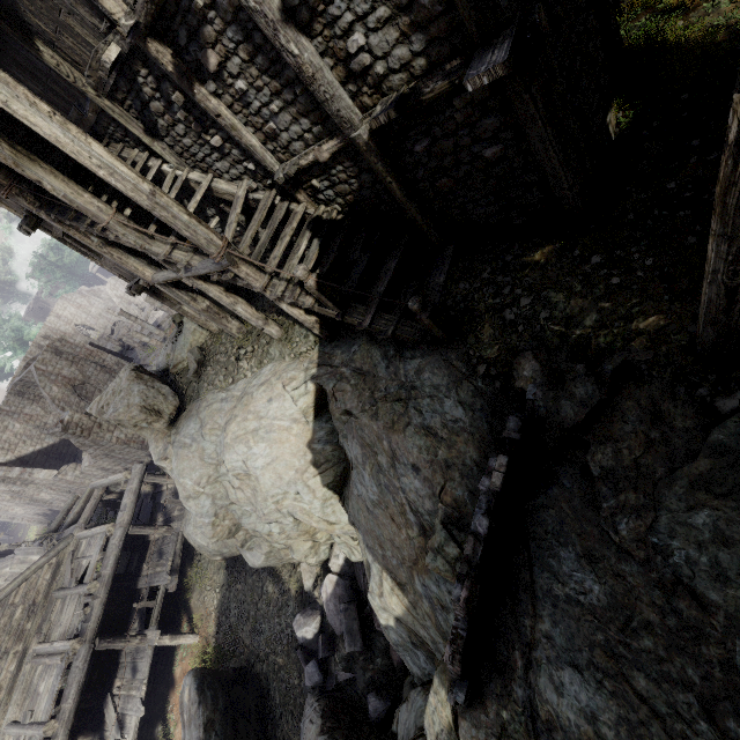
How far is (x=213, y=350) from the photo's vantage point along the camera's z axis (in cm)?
1352

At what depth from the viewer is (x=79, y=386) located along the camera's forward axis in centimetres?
3056

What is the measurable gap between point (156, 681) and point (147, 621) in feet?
10.4

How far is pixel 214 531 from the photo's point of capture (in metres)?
12.1

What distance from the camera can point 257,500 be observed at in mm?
10609

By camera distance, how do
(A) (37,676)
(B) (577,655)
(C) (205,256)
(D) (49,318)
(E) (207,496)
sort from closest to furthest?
(B) (577,655)
(C) (205,256)
(E) (207,496)
(A) (37,676)
(D) (49,318)

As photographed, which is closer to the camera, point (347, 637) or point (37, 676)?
point (347, 637)

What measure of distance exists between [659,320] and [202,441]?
466 inches

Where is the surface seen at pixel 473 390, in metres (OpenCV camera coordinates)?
(1.73, 0.34, 6.18)

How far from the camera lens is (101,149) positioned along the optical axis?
564cm

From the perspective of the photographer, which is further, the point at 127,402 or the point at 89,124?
the point at 127,402

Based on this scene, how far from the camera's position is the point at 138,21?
5.51m

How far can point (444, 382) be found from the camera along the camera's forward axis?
659 cm

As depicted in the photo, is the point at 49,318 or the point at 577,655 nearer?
the point at 577,655

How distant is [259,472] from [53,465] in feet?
123

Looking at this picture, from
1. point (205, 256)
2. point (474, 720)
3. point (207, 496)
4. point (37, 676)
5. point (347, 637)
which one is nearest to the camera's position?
point (474, 720)

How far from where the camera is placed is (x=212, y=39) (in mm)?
5508

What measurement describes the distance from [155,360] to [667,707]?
121 ft

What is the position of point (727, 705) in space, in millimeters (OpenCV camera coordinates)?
(3100, 2910, 3205)

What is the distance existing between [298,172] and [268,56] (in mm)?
2022

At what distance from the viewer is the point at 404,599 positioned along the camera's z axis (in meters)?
6.51

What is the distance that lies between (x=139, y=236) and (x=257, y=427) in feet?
17.4

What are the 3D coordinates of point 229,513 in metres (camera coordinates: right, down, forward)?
(-4.59, 4.71, 12.09)
